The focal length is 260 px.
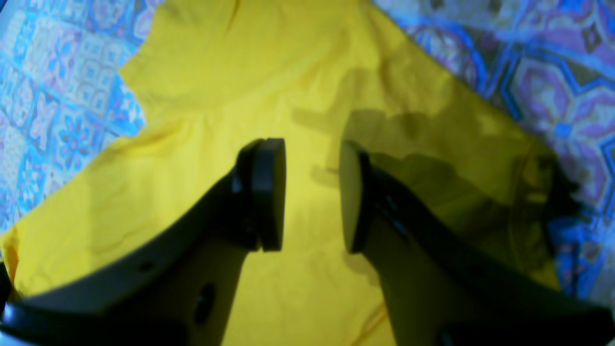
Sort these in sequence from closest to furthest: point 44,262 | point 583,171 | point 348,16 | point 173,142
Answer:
point 583,171, point 348,16, point 173,142, point 44,262

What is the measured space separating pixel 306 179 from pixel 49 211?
0.353 metres

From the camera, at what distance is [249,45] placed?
0.229 meters

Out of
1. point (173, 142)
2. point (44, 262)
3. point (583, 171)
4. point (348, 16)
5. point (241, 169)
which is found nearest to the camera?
point (241, 169)

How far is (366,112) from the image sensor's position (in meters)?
0.189

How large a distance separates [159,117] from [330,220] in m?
0.203

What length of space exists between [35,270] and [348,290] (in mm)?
412

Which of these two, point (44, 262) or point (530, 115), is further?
point (44, 262)

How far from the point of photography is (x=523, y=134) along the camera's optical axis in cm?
15.5

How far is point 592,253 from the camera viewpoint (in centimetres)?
14.2

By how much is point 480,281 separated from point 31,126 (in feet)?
1.752

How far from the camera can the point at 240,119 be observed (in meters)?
0.229

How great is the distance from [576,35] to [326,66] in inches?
5.89

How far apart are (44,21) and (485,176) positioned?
22.28 inches

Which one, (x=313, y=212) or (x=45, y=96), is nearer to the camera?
(x=313, y=212)

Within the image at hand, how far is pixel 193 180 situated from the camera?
0.246 meters

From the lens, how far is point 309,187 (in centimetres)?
20.3

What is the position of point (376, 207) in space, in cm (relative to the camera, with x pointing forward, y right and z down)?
(8.0, 2.1, 1.0)

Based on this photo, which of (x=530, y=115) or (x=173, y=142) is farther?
(x=173, y=142)

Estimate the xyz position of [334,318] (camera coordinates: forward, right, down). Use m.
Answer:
(0.191, 0.019, 0.105)

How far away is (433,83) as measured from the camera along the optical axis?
0.570 ft

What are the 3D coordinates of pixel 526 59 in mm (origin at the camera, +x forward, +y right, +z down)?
(156, 131, -68)

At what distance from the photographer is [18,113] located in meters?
0.380
